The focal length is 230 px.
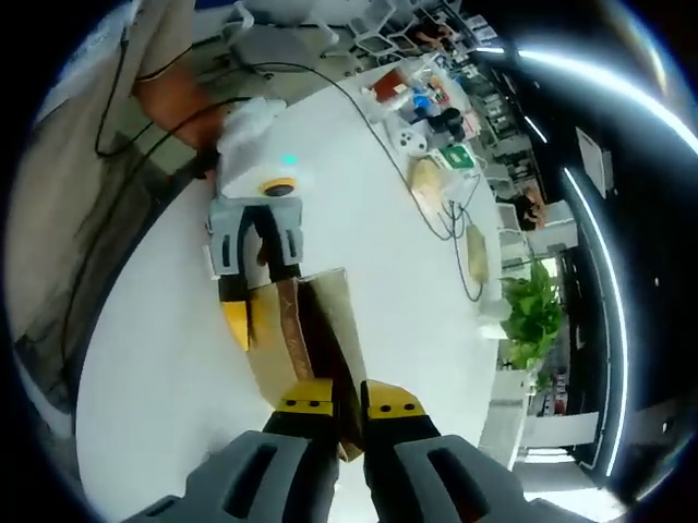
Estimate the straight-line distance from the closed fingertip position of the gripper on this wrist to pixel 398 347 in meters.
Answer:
0.291

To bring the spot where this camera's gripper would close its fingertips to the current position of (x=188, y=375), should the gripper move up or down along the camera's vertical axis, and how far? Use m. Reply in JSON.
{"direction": "down", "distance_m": 0.051}

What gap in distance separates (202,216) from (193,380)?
17.4 cm

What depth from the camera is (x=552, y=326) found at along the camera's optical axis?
1.652 feet

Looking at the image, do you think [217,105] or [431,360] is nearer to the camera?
[217,105]

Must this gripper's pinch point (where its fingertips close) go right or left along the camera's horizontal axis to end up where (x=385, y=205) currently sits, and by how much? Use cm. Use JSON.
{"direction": "right", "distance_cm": 4.2}

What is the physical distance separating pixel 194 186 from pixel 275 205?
11.3 centimetres

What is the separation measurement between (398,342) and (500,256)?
104.1cm

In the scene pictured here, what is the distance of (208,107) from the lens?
6.52 inches

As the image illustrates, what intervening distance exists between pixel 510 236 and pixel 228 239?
12.533ft

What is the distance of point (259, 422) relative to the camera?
206mm

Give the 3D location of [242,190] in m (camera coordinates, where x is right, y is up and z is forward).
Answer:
(-0.085, 0.058, 0.149)

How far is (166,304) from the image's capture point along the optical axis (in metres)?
0.167

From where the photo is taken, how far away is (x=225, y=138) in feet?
0.402

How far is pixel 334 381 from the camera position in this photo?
0.103 metres

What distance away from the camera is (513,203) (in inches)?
97.10

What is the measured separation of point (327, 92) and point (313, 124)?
0.435ft

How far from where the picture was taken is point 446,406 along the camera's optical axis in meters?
0.503

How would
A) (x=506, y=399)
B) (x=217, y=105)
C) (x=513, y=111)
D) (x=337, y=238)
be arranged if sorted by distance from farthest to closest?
(x=513, y=111)
(x=506, y=399)
(x=337, y=238)
(x=217, y=105)

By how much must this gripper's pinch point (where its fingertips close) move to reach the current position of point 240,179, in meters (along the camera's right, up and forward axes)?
(-0.093, 0.117, 0.009)

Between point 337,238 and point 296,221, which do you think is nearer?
point 296,221

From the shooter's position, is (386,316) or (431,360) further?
(431,360)

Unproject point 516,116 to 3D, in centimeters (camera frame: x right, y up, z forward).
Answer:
(390.8, 378.0, 380.4)

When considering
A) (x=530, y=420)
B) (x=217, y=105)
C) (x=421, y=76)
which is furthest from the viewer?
(x=530, y=420)

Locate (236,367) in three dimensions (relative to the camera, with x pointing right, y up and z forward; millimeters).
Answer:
(-130, -106, 207)

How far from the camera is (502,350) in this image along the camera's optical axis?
117.25 inches

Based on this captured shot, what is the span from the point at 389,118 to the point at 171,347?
617 millimetres
